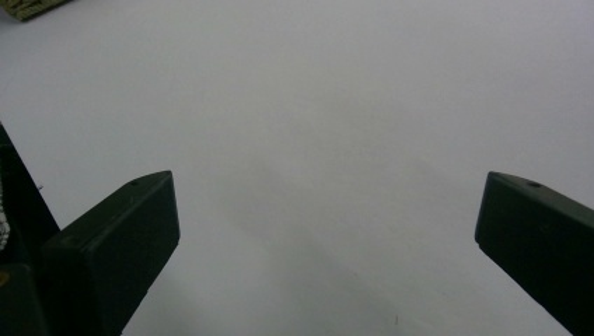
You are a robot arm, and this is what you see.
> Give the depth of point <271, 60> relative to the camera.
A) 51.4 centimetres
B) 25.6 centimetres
B)
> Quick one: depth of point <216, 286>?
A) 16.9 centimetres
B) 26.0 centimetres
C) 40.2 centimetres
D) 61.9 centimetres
A)
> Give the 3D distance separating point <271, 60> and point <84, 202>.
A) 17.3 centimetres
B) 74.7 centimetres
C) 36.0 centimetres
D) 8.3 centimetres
A)
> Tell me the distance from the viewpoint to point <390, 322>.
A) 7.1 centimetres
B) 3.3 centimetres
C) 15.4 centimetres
C)
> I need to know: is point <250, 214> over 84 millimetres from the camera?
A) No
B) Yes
B)
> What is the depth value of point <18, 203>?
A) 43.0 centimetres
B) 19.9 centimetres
B)
